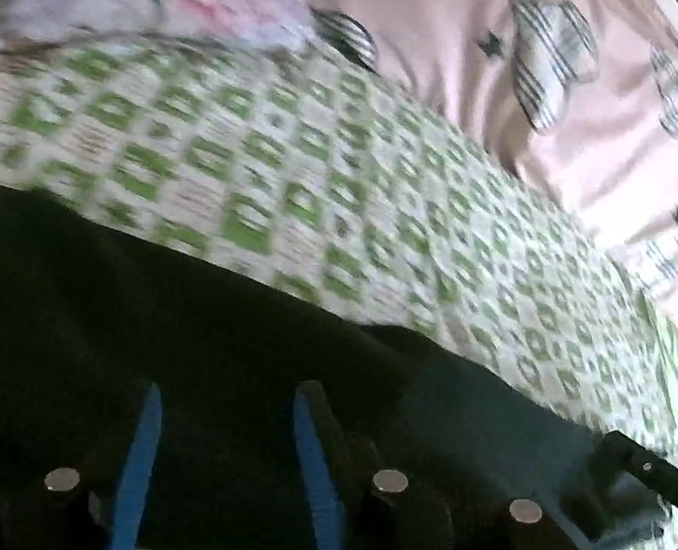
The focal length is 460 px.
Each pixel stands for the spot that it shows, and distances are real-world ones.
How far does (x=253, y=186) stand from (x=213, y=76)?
0.465 ft

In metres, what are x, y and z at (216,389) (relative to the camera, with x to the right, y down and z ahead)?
(-0.053, 0.051, 0.193)

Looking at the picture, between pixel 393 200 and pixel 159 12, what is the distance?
0.904 feet

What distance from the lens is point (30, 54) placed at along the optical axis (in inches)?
10.32

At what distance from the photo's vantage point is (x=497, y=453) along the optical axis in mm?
296

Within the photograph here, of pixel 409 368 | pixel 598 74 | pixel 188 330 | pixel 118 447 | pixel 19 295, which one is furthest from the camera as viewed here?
pixel 598 74

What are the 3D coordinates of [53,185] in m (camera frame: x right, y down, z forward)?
(-0.159, -0.052, 0.221)

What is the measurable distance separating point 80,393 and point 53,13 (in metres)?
0.29

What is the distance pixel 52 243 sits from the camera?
0.17m

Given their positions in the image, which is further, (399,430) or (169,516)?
(399,430)

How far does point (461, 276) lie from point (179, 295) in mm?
319

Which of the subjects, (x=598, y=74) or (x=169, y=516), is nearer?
(x=169, y=516)

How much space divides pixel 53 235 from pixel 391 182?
1.130ft

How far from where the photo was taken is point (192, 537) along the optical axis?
154 millimetres

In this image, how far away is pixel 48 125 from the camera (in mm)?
240

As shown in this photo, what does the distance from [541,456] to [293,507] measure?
250 millimetres

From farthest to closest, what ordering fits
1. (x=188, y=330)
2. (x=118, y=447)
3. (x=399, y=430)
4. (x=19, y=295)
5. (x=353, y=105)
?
(x=353, y=105), (x=399, y=430), (x=188, y=330), (x=19, y=295), (x=118, y=447)

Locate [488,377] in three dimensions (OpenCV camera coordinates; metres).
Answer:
(0.114, 0.074, 0.326)

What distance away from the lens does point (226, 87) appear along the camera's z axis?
390mm

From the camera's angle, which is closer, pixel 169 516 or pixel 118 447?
pixel 118 447

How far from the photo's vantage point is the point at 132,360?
174mm

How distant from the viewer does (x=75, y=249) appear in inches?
6.96

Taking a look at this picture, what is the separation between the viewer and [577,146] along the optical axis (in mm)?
655
